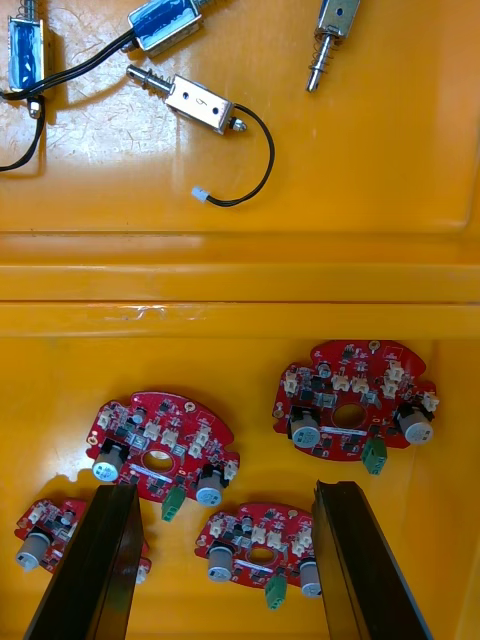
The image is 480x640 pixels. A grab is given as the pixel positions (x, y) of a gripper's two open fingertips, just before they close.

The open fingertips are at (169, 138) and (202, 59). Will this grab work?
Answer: Yes

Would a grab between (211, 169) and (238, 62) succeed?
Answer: Yes

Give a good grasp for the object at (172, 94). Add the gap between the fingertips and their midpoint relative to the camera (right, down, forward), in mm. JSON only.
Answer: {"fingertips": [[171, 138], [201, 61]], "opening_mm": 37, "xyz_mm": [-21, -101, 187]}

